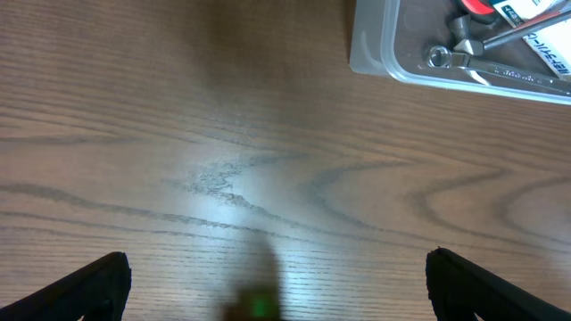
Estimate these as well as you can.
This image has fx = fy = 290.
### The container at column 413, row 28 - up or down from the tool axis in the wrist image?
Up, toward the container at column 413, row 28.

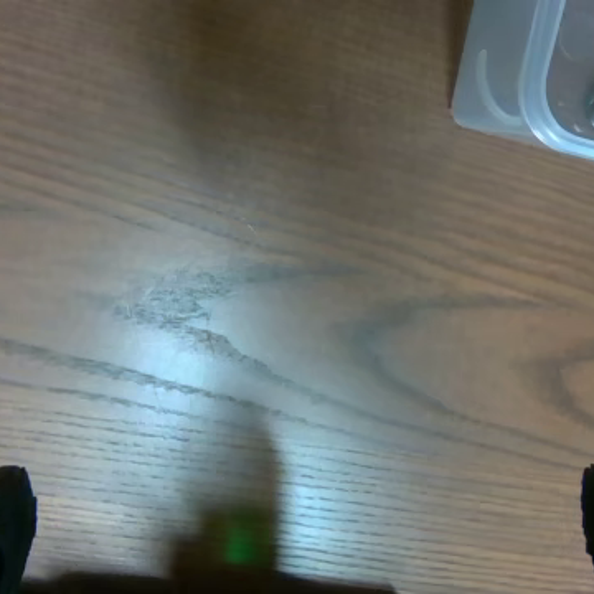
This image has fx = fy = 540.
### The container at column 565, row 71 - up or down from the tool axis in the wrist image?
Up, toward the container at column 565, row 71.

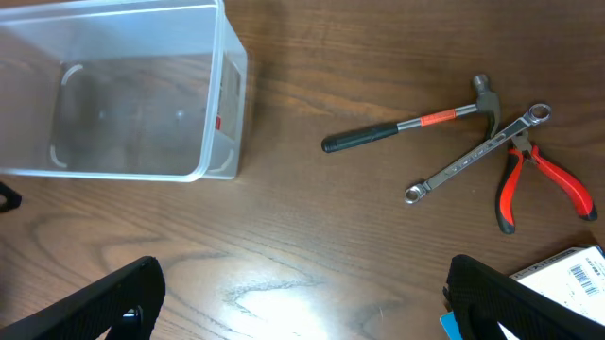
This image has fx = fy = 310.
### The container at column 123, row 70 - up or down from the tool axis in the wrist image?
Up, toward the container at column 123, row 70.

